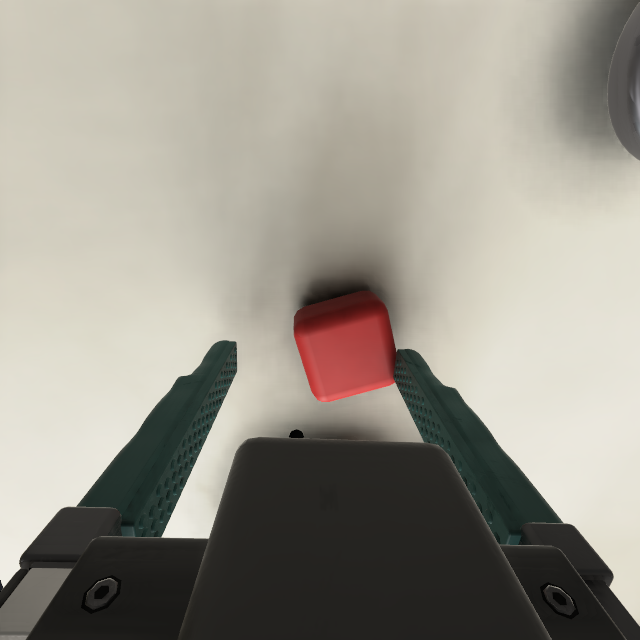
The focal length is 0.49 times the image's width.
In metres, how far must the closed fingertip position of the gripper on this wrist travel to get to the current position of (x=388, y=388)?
0.070

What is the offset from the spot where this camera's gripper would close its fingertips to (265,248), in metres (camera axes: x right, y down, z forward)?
(-0.029, -0.060, 0.015)

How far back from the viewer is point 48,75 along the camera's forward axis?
0.154 meters

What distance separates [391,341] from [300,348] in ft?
0.153

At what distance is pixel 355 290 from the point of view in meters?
0.192

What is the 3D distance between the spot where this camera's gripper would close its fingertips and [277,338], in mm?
42

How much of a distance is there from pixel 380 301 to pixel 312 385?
56 millimetres

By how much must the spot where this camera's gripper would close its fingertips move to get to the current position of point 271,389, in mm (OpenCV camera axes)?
(-30, 24, 44)

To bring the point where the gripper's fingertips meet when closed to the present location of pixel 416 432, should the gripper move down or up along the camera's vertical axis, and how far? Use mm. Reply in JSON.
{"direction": "down", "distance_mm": 57}

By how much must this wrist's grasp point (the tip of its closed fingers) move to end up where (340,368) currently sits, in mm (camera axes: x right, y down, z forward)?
(12, 4, 0)

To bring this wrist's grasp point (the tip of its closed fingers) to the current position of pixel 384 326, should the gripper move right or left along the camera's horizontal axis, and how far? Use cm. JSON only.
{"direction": "right", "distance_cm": 3.4}

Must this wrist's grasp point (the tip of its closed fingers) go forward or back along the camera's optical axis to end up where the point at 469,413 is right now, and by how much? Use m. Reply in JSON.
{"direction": "back", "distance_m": 0.054}

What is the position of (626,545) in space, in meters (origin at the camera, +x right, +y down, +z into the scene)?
(0.249, 0.184, 0.267)

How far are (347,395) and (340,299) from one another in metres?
0.052

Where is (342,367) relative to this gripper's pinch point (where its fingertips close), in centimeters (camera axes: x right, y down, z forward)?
(1.3, 0.4, 0.0)

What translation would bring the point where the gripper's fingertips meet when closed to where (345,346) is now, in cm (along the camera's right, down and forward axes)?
(1.4, -0.7, -0.3)

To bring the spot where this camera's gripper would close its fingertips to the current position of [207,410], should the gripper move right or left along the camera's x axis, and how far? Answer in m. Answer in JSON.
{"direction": "left", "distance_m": 0.038}

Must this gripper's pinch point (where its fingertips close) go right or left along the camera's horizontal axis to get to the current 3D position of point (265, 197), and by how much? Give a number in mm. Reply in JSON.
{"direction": "left", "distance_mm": 27}

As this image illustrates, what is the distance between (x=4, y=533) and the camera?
0.244 meters

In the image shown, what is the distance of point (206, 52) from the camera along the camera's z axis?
15.3cm
